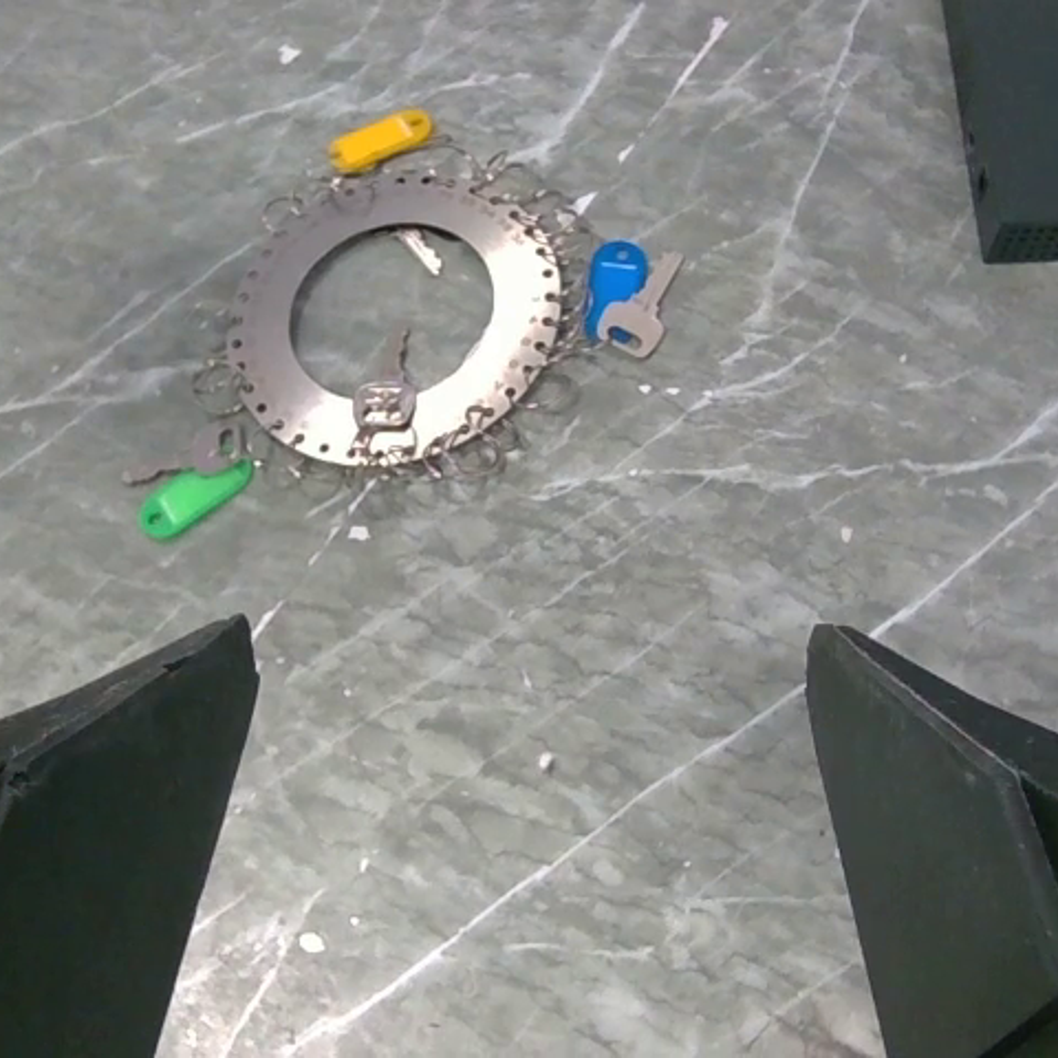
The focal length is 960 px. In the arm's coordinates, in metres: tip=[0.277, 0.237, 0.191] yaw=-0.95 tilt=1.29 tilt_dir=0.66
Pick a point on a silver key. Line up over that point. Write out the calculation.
Silver key: at (631, 318)
Spot straight below the gripper: (629, 801)
Gap right in the picture ≈ 0.007 m
Gap up in the picture ≈ 0.183 m
Picture right, in the arm's axes = (cos(yaw), sin(yaw)) = (cos(-0.95), sin(-0.95)) = (0.582, -0.813)
Picture up, in the arm's axes = (-sin(yaw), cos(yaw)) = (0.813, 0.582)
Move = gap right × picture right + gap up × picture up = 0.007 × (0.582, -0.813) + 0.183 × (0.813, 0.582) = (0.153, 0.101) m
New position = tip + move = (0.277, 0.237) + (0.153, 0.101) = (0.430, 0.338) m
Distance to move = √(0.153² + 0.101²) = 0.183 m
Lined up before the move (within 0.02 m)? 0.183 ≥ 0.02, so no
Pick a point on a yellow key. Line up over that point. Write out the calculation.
Yellow key: at (397, 133)
Spot straight below the gripper: (629, 801)
Gap right in the picture ≈ -0.095 m
Gap up in the picture ≈ 0.290 m
Picture right, in the arm's axes = (cos(yaw), sin(yaw)) = (cos(-0.95), sin(-0.95)) = (0.582, -0.813)
Picture up, in the arm's axes = (-sin(yaw), cos(yaw)) = (0.813, 0.582)
Move = gap right × picture right + gap up × picture up = -0.095 × (0.582, -0.813) + 0.290 × (0.813, 0.582) = (0.180, 0.246) m
New position = tip + move = (0.277, 0.237) + (0.180, 0.246) = (0.457, 0.483) m
Distance to move = √(0.180² + 0.246²) = 0.305 m
Lined up before the move (within 0.02 m)? 0.305 ≥ 0.02, so no
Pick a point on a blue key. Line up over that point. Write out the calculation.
Blue key: at (618, 263)
Spot straight below the gripper: (629, 801)
Gap right in the picture ≈ 0.002 m
Gap up in the picture ≈ 0.209 m
Picture right, in the arm's axes = (cos(yaw), sin(yaw)) = (cos(-0.95), sin(-0.95)) = (0.582, -0.813)
Picture up, in the arm's axes = (-sin(yaw), cos(yaw)) = (0.813, 0.582)
Move = gap right × picture right + gap up × picture up = 0.002 × (0.582, -0.813) + 0.209 × (0.813, 0.582) = (0.171, 0.120) m
New position = tip + move = (0.277, 0.237) + (0.171, 0.120) = (0.448, 0.357) m
Distance to move = √(0.171² + 0.120²) = 0.209 m
Lined up before the move (within 0.02 m)? 0.209 ≥ 0.02, so no
